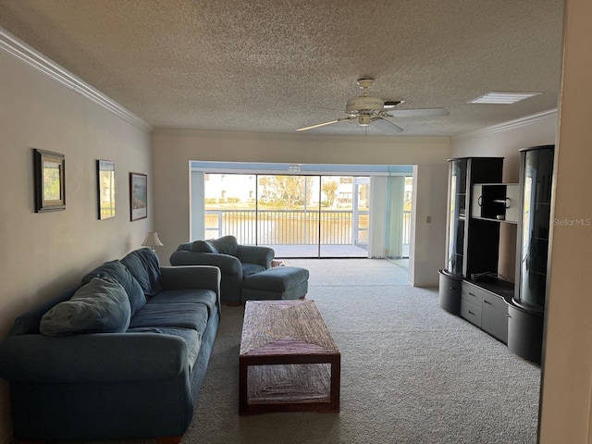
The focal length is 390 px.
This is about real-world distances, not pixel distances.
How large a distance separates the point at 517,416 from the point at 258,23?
2.90 meters

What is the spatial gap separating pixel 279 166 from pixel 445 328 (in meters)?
5.22

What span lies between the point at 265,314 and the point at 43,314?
5.53 feet

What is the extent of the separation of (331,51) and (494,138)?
3471mm

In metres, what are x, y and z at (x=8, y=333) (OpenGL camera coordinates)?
(-1.63, -0.63, -2.19)

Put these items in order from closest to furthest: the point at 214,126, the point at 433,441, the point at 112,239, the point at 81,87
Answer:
1. the point at 433,441
2. the point at 81,87
3. the point at 112,239
4. the point at 214,126

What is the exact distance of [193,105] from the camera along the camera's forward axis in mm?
3910

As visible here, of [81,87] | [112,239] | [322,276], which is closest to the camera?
[81,87]

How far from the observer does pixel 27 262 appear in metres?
2.41

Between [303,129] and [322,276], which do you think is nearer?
[303,129]

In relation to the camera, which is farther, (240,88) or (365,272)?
(365,272)

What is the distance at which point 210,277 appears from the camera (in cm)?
404

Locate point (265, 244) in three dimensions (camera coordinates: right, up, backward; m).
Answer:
(-0.75, -0.55, -9.30)

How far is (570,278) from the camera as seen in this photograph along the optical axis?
2.03 feet

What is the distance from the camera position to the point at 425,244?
6.09 meters

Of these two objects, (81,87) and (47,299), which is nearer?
(47,299)

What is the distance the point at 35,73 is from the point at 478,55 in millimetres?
2830

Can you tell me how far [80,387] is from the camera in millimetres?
2119

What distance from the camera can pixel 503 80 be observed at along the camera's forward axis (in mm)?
2861

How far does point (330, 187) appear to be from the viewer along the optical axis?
9258mm

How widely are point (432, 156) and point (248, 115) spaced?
313 centimetres

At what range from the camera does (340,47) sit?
226cm

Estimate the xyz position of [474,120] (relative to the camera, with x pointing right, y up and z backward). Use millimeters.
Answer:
(2084, 1185, -4520)
